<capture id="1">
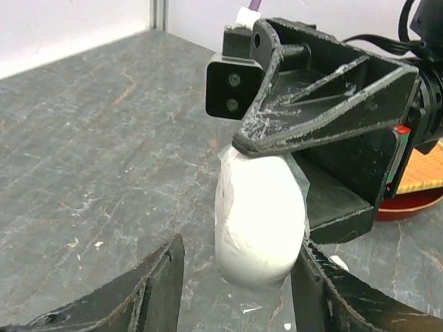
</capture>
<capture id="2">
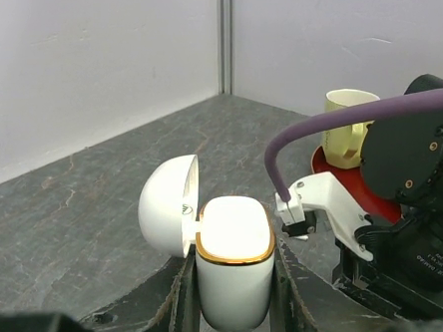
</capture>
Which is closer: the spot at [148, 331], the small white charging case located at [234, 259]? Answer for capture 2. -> The spot at [148, 331] is closest.
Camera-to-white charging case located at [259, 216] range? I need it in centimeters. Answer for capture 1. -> Somewhere near 11.3 centimetres.
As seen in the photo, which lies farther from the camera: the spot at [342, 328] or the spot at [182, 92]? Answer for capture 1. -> The spot at [182, 92] is deeper.
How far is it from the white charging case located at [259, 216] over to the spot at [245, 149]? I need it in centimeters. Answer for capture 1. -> That's roughly 2.5 centimetres.
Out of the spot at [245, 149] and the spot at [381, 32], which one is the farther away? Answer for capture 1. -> The spot at [381, 32].
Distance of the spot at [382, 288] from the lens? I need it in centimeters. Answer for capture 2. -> Its depth is about 26.2 centimetres.
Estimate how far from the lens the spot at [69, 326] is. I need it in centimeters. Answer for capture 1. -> I'd say 6.8 centimetres.
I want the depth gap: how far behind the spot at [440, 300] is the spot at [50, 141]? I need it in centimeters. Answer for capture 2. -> Something like 44.2 centimetres.
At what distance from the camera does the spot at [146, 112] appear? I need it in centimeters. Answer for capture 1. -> Close to 60.2 centimetres.
